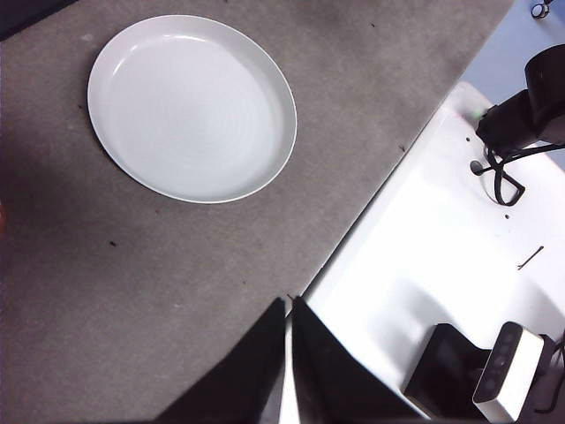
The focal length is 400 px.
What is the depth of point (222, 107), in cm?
39.0
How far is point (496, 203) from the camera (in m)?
0.49
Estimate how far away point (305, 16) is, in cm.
46.4
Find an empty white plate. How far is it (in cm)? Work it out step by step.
Pixel: (192, 106)
Opposite edges: (102, 49), (282, 169)
Size in pixels = √((282 - 102)² + (169 - 49)²) = 216 px
True size ≈ 18.7 cm
Depth = focal length × true size / size in pixels = 400 × 18.7 / 216 = 34.6 cm
